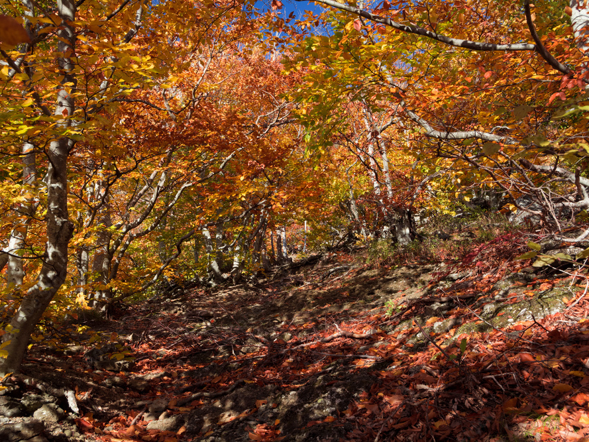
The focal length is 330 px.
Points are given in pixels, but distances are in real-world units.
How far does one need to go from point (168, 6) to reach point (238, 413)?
18.4 feet

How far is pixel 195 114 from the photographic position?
8.06 meters

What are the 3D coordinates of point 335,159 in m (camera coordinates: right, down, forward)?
(1.67, -2.51, 13.38)

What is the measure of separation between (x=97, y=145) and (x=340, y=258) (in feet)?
31.7

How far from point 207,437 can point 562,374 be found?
316 cm

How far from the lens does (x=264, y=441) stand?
116 inches

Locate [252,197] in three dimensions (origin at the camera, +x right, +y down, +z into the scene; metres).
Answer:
(-1.34, -0.74, 10.51)

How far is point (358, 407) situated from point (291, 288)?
708 centimetres

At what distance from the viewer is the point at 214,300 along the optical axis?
33.5ft

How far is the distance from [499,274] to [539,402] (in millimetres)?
3074

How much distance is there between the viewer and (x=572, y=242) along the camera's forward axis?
3070 mm

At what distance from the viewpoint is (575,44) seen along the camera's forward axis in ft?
10.9

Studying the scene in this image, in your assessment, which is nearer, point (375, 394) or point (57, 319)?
point (375, 394)

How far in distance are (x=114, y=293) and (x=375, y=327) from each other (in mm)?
6876

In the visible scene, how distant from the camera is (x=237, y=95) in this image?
494 inches

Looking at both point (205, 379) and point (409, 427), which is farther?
point (205, 379)

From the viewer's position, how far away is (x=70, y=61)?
3449 mm

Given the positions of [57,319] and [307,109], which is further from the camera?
[307,109]

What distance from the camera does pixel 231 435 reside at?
3.20 metres

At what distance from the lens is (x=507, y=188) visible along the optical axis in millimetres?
3531

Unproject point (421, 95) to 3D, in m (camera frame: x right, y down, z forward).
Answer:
(1.93, -1.90, 5.00)

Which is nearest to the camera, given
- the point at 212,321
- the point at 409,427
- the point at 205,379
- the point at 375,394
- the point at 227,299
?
the point at 409,427

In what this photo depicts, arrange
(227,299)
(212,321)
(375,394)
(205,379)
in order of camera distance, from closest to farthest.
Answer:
1. (375,394)
2. (205,379)
3. (212,321)
4. (227,299)
